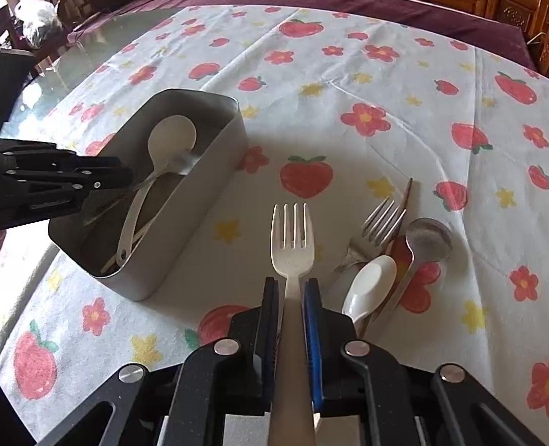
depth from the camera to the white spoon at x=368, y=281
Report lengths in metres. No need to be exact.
Its depth is about 0.21 metres.
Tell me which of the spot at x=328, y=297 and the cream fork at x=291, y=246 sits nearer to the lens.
The cream fork at x=291, y=246.
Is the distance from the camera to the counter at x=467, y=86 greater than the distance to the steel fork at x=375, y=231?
yes
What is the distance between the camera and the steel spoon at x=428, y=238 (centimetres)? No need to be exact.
The steel spoon at x=428, y=238 sits about 23 centimetres away.
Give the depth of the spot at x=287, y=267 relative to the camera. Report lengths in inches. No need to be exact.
Roughly 6 inches from the viewpoint.
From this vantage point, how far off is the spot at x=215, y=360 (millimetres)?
It's 74 millimetres away.
